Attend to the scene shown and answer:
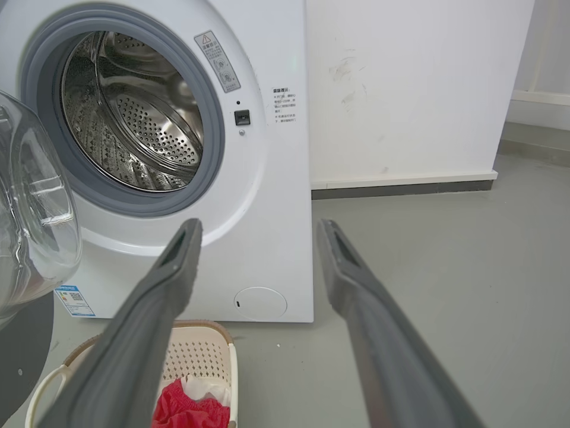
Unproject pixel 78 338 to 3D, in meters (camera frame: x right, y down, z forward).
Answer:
(-0.521, 0.315, 0.681)

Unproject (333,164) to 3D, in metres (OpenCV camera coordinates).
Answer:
(0.175, -0.183, 1.101)

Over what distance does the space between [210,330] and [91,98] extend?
69.6 cm

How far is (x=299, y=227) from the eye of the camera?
52.6 centimetres

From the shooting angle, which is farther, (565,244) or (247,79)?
(565,244)

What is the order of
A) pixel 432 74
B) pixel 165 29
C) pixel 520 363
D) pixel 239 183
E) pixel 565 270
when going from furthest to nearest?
1. pixel 432 74
2. pixel 565 270
3. pixel 520 363
4. pixel 239 183
5. pixel 165 29

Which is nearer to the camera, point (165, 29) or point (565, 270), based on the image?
point (165, 29)

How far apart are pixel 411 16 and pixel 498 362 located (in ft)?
2.948

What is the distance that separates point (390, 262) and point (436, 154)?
46.7 centimetres

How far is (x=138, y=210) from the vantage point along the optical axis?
21.05 inches

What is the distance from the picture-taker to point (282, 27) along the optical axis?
1.193 feet

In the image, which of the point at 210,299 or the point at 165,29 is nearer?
the point at 165,29

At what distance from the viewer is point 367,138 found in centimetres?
105.0

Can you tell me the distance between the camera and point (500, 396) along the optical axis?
55.3 cm

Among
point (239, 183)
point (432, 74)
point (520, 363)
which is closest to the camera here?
point (239, 183)

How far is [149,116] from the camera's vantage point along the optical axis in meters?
0.815

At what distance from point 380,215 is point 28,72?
1011 millimetres

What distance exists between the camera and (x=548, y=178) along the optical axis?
3.919ft

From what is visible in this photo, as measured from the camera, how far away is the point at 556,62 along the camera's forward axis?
1.242 metres

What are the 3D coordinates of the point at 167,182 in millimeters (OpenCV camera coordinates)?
(-333, -88, 794)

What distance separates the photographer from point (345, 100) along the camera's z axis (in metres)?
0.984

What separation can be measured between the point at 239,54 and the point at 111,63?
1.901 feet

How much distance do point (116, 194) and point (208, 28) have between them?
1.162ft
